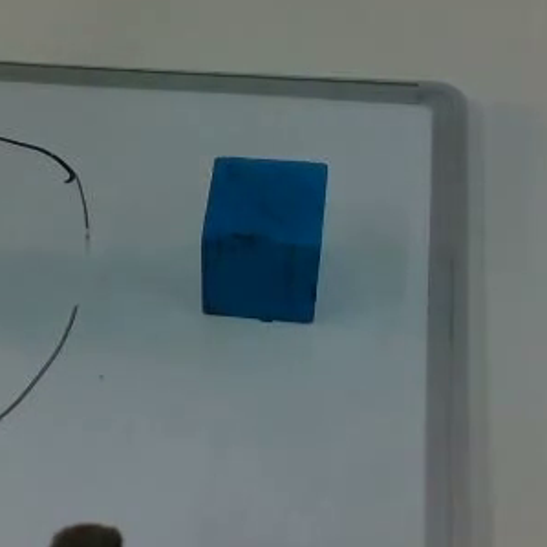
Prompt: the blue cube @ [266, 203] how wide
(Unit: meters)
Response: Approximately 0.046 meters.

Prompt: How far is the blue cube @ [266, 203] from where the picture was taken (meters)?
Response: Its depth is about 0.454 meters.

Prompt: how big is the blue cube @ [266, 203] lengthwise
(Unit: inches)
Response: About 2.6 inches.

